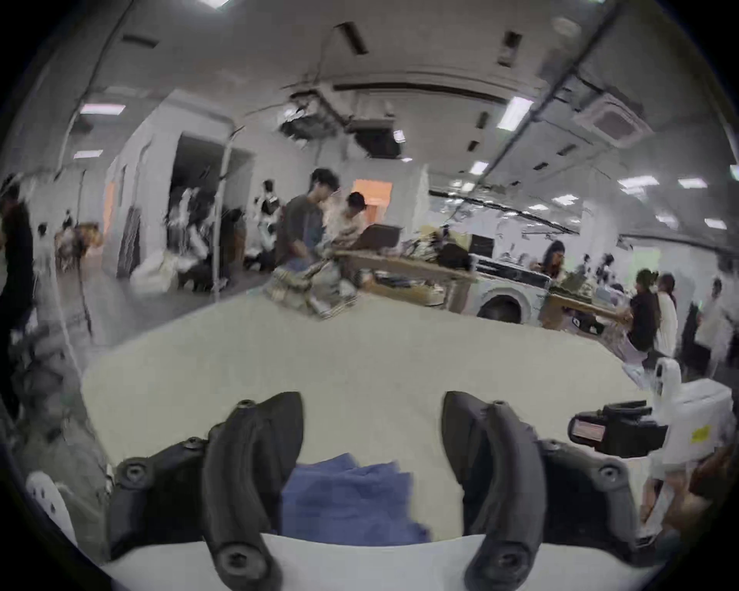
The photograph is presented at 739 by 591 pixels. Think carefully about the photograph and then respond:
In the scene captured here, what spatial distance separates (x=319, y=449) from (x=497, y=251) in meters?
8.078

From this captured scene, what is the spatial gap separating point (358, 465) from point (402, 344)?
0.417 m

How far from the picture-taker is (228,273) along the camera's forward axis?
2.448 metres

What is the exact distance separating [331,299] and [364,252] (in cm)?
74.7

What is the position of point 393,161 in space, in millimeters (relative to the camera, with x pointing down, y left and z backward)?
(-3844, -666, -5497)

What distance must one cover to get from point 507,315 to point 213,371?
163.4 cm

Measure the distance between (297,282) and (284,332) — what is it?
0.282m

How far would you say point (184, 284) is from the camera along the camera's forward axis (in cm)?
207.2

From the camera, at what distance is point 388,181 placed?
5.682 m

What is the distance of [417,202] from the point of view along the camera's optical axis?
5.906m

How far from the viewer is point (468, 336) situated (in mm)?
781

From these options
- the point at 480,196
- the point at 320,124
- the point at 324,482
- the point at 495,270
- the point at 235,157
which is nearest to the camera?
the point at 324,482

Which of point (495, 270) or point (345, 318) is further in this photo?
point (495, 270)

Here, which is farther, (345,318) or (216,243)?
(216,243)

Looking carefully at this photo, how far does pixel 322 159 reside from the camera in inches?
208.48

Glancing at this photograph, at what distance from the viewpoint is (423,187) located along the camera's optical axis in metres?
6.016

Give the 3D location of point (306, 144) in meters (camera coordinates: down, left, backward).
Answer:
(-4.382, 1.808, -5.168)

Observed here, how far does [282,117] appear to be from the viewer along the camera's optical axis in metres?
4.223

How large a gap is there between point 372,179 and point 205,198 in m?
4.774

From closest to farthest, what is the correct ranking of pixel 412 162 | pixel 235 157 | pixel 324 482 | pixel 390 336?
pixel 324 482 → pixel 390 336 → pixel 235 157 → pixel 412 162

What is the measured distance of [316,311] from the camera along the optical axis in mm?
744

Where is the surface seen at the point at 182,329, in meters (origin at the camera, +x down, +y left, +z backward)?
(0.096, 0.534, -0.471)

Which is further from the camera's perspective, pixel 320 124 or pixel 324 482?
pixel 320 124
